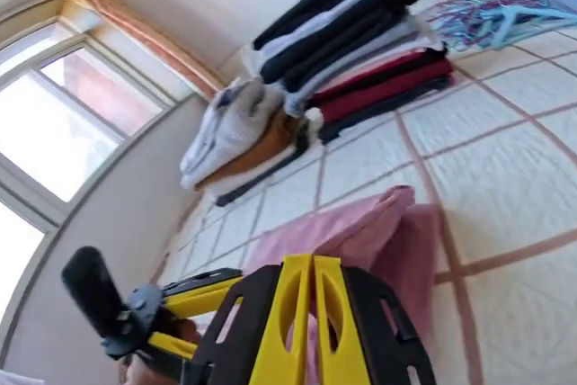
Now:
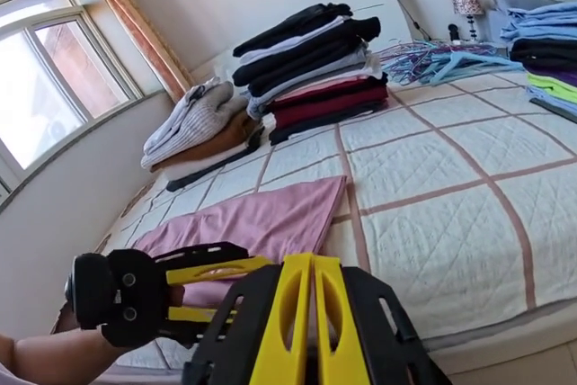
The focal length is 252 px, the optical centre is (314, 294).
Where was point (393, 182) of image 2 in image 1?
[500, 215]
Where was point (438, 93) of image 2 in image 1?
[508, 60]
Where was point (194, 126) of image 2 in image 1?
[230, 137]
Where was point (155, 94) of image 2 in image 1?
[187, 98]
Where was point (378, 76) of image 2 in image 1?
[438, 47]
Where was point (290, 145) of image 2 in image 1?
[345, 144]
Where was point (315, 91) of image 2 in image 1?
[363, 74]
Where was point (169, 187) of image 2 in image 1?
[218, 202]
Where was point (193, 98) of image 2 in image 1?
[221, 105]
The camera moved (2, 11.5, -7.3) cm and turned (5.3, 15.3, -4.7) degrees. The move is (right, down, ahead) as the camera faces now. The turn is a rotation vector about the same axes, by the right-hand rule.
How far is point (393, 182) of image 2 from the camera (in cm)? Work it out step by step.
Same point in image 1: (500, 215)
Lens distortion: too large to triangulate
Depth ≈ 33.3 cm
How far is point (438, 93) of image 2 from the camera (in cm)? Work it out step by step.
Same point in image 1: (508, 60)
Lens distortion: too large to triangulate
Depth ≈ 51.5 cm
